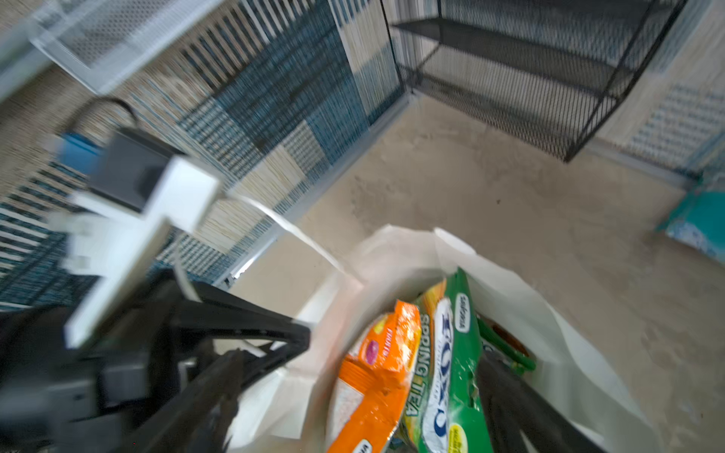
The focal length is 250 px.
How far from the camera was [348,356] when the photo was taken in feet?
0.720

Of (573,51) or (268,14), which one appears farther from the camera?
(268,14)

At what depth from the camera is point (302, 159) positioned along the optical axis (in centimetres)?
59.2

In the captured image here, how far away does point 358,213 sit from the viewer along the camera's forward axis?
1.703ft

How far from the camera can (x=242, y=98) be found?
0.444 metres

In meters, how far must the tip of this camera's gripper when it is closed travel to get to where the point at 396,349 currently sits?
0.115

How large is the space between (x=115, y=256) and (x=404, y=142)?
0.523 meters

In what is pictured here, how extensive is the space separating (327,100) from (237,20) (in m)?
0.208

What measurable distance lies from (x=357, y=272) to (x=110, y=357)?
5.27 inches

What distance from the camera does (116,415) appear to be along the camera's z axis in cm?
10.0

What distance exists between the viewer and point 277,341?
17.2cm

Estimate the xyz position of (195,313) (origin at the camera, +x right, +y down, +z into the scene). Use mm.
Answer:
(-83, 43, 130)

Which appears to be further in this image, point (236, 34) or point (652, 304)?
point (236, 34)

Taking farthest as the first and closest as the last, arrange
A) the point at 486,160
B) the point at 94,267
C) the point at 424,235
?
1. the point at 486,160
2. the point at 424,235
3. the point at 94,267

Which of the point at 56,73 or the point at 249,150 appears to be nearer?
the point at 56,73

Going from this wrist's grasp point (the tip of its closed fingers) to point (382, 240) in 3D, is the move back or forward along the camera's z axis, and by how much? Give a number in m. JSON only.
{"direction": "forward", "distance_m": 0.089}

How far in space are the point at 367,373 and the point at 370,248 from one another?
97mm

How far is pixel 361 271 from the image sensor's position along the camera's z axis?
0.193 m

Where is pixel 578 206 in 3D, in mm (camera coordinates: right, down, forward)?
(340, -25, 392)

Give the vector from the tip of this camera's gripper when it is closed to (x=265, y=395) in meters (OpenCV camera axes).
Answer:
(-0.061, 0.053, 0.071)

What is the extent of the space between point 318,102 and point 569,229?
0.499 metres

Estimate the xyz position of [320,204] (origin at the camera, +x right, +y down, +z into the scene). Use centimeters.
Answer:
(-8.4, -4.0, 56.2)

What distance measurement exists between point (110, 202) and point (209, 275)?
555mm

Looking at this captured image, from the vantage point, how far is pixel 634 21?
293 millimetres

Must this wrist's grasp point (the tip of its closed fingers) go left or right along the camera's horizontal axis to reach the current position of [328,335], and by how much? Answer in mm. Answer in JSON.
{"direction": "left", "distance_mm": 23}

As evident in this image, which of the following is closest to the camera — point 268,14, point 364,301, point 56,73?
point 364,301

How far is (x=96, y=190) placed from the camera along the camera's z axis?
108mm
